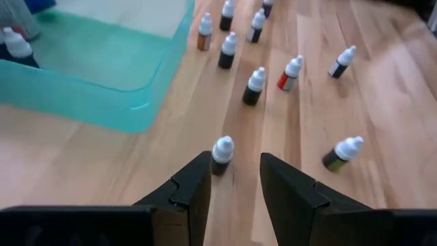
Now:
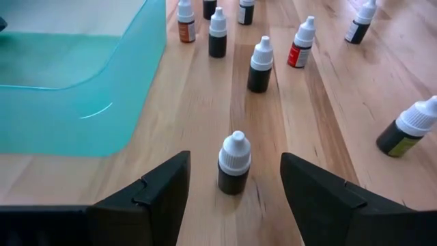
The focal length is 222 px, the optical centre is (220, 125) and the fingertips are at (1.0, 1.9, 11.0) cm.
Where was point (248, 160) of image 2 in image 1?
[231, 155]
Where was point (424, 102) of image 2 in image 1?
[352, 139]
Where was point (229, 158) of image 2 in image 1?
[219, 151]
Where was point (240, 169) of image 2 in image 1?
[224, 159]
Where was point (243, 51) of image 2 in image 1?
[245, 66]
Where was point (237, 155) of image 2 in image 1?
[225, 151]
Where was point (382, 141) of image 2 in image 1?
[325, 158]
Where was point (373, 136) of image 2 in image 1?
[321, 154]
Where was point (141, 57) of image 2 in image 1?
[170, 65]
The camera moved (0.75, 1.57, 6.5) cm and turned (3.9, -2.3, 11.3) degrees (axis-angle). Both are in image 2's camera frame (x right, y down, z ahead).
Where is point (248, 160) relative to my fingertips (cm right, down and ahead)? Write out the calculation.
Match in image 1: (231, 155)
Lens distortion: small
With the camera's turn undone = (231, 155) rotated by (-3.9, 2.3, -11.3) degrees = (247, 167)
Disparity in y = 167 - 160 = 7 px, too small to triangulate
Depth by eye ≈ 12.1 cm
Right of the camera = (x - centre x) * depth / focal length = (248 - 220) * 12.1 / 222 = 1.5 cm
Down from the camera = (y - centre y) * depth / focal length = (160 - 125) * 12.1 / 222 = 1.9 cm
From the fingertips = (right, down, depth) - fingertips = (1.5, 1.9, 12.1) - (1.0, 1.9, 11.0) = (0.5, 0.0, 1.1) cm
Would the fingertips close on that exact spot? maybe
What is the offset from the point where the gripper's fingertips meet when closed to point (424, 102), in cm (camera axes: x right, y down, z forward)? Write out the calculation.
Match in image 1: (352, 139)
Lens distortion: small
With the camera's turn undone = (352, 139) rotated by (-3.9, 2.3, -11.3) degrees = (366, 127)
Disparity in x = 366 - 424 = -58 px
Pixels from centre = 366 - 220 = 146 px
Depth = (focal length * move right - pixels from centre * move ahead) / disparity = (222 * 0.75 - 146 * 6.5) / (-58) = (166.5 - 949) / (-58) = -782.5 / (-58) = 13.5 cm
Right of the camera ≈ 12.6 cm
Down from the camera ≈ -1.4 cm
From the fingertips = (right, down, depth) - fingertips = (12.6, -1.4, 13.5) - (1.0, 1.9, 11.0) = (11.6, -3.3, 2.5) cm
Would the fingertips close on that exact spot? no
